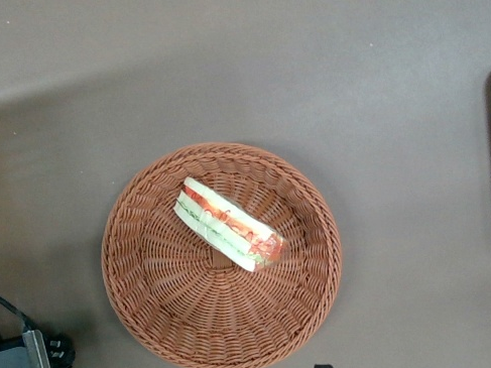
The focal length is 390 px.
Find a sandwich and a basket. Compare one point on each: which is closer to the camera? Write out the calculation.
Sandwich: at (229, 225), depth ~ 42.6 cm
Basket: at (203, 318), depth ~ 53.1 cm
Depths: 42.6 < 53.1
Answer: sandwich
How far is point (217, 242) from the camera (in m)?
0.430
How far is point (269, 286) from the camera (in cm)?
52.7
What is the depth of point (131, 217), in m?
0.480
